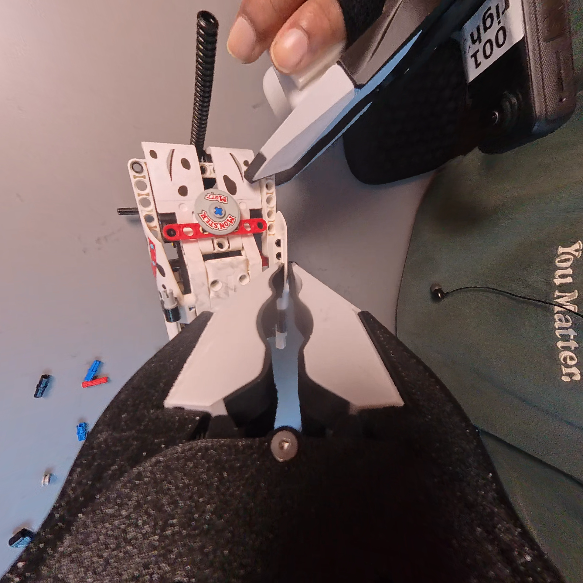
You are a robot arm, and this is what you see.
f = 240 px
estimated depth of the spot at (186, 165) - 12.6 centimetres
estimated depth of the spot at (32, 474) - 19.1 centimetres
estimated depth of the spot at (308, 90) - 11.9 centimetres
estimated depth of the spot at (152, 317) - 20.3 centimetres
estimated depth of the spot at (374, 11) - 10.4 centimetres
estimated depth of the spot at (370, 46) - 10.4 centimetres
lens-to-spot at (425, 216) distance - 33.2 centimetres
